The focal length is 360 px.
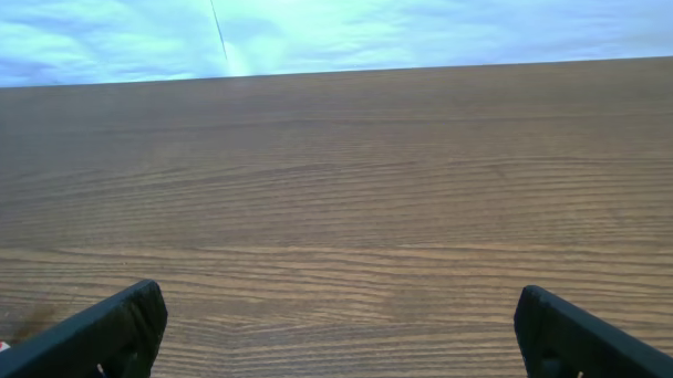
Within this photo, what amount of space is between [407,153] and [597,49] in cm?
39.6

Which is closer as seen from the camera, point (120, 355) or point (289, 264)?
point (120, 355)

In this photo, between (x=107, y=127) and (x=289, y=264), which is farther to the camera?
(x=107, y=127)

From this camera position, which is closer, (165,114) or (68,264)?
(68,264)

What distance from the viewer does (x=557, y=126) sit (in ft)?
1.41

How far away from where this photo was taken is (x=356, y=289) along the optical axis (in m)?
0.28

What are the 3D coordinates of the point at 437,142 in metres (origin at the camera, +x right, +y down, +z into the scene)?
(0.119, -0.055, 0.425)

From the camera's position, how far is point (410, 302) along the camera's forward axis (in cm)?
26.7

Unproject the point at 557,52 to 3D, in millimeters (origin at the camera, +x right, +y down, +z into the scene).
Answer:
(347, -215, 562)

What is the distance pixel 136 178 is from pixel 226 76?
27.8 cm

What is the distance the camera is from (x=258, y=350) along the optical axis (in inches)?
9.68

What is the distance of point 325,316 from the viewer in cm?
26.3

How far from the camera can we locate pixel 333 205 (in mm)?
355

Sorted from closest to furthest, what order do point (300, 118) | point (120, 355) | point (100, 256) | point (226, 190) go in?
point (120, 355), point (100, 256), point (226, 190), point (300, 118)

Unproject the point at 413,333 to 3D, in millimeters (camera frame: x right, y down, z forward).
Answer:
(53, 100, 249)

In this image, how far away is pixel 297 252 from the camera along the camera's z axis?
1.027 ft

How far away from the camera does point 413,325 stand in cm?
25.3

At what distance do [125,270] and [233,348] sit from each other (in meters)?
0.13

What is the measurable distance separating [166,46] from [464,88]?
48.1 centimetres

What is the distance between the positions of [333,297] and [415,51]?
0.45 metres

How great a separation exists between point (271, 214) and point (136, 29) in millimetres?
448

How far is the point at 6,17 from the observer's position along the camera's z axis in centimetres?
58.5

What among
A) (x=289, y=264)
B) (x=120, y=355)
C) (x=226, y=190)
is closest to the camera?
(x=120, y=355)
